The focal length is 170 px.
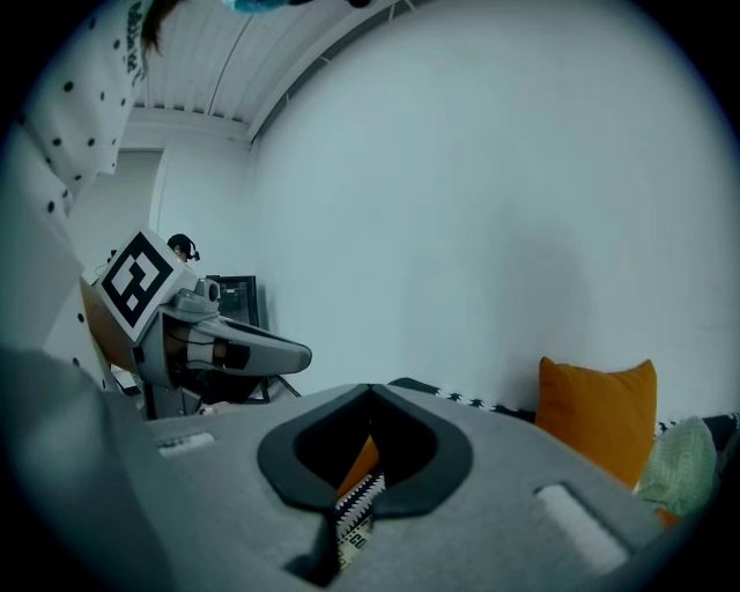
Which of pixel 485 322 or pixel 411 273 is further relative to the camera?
pixel 411 273

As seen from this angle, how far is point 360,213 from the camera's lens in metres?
0.61

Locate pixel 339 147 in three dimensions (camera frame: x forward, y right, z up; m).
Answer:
(0.648, -0.163, 0.683)

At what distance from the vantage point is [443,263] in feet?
1.49

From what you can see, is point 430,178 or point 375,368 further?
point 375,368

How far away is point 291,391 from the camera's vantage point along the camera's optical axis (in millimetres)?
1121

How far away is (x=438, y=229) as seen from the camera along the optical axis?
0.45m

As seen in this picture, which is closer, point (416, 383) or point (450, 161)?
point (450, 161)

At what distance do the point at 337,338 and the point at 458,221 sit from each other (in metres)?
0.65

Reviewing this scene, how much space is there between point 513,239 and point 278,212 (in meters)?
1.28

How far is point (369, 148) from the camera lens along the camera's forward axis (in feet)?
1.81

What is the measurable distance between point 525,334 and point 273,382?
158.0 cm

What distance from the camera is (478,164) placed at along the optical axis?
13.92 inches

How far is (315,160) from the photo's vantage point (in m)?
0.76

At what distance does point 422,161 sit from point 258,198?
155.1 centimetres

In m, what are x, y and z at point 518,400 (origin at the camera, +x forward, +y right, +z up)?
(0.344, 0.380, -0.276)

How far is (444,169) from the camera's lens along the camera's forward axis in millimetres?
410

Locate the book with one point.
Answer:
(349, 534)
